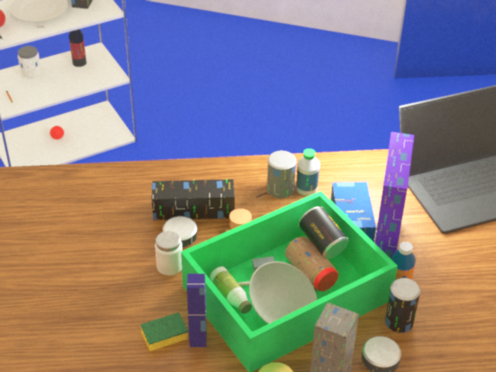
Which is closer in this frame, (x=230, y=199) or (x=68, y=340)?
(x=68, y=340)

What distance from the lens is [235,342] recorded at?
203.1 cm

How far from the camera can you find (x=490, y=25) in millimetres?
4219

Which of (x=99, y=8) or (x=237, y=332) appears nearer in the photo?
(x=237, y=332)

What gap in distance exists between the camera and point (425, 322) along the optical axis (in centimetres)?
213.4

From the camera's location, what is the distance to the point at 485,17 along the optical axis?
164.76 inches

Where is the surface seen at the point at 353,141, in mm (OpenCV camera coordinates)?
(460, -195, 4021)

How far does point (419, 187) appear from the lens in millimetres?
2464

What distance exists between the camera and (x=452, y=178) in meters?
2.493

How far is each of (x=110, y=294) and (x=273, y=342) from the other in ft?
1.423

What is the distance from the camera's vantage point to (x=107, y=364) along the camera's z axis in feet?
6.674

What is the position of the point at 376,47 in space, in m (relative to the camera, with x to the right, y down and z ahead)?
(0.639, -0.689, 4.572)

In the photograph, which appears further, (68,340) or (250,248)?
(250,248)

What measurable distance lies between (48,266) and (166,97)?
82.10 inches

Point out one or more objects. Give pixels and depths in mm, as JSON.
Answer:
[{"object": "box", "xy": [356, 204], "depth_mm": 2345}]

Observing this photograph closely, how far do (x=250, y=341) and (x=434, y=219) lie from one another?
26.92 inches

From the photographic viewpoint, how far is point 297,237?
2330 millimetres

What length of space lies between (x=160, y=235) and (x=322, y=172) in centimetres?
54.8
